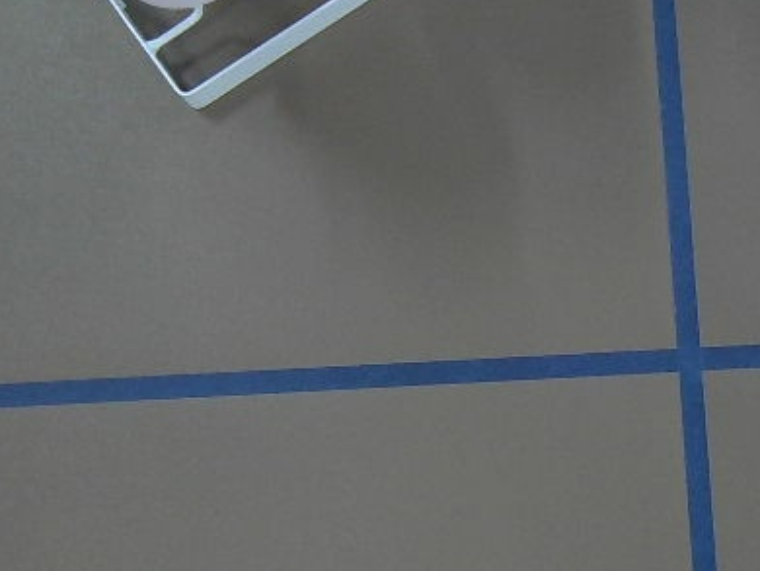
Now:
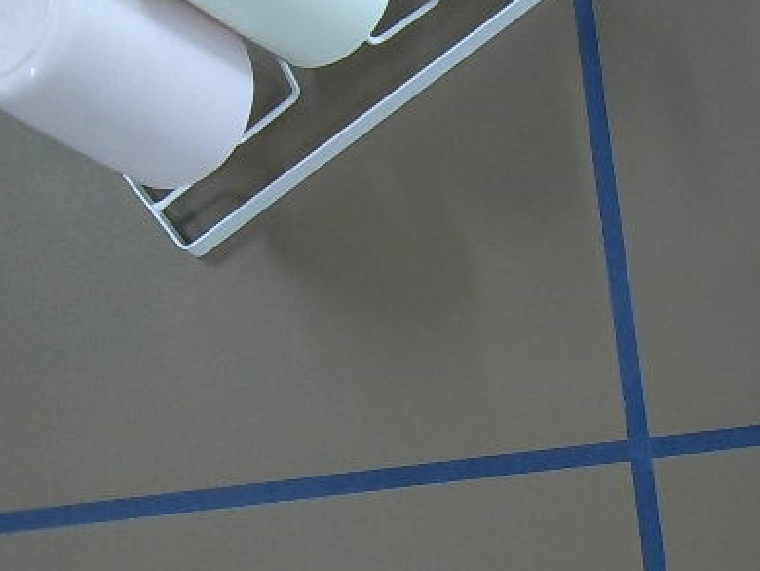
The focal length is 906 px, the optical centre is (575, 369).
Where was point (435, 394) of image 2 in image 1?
[464, 284]
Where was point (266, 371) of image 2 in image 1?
[271, 245]
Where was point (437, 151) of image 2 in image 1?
[479, 8]
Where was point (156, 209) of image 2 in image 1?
[150, 48]
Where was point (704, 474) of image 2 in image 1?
[758, 391]
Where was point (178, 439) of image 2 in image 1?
[166, 316]
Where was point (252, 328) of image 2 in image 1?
[257, 195]
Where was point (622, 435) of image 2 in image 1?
[671, 343]
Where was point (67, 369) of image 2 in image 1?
[38, 228]
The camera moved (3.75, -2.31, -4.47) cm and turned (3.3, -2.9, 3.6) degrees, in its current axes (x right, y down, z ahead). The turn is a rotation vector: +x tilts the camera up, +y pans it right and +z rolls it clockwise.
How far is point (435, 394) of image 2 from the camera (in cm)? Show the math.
In image 1: (464, 284)
Lens distortion: small
With the camera's turn undone = (464, 284) rotated by (-3.3, 2.9, -3.6) degrees = (507, 342)
Shift in x = 507 - 435 = 72 px
Pixels from centre = 507 - 575 = -68 px
Depth = (focal length * move right - pixels from centre * move ahead) / shift = (906 * 3.75 - (-68) * (-4.47)) / 72 = (3397.5 - 303.96) / 72 = 3093.54 / 72 = 43.0 cm
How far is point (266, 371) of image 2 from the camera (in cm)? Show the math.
In image 1: (271, 245)
Lens distortion: small
With the camera's turn undone = (271, 245) rotated by (-3.3, 2.9, -3.6) degrees = (317, 317)
Shift in y = 317 - 371 = -54 px
Pixels from centre = 317 - 369 = -52 px
Depth = (focal length * move down - pixels from centre * move ahead) / shift = (906 * (-2.31) - (-52) * (-4.47)) / (-54) = (-2092.86 - 232.44) / (-54) = -2325.3 / (-54) = 43.1 cm
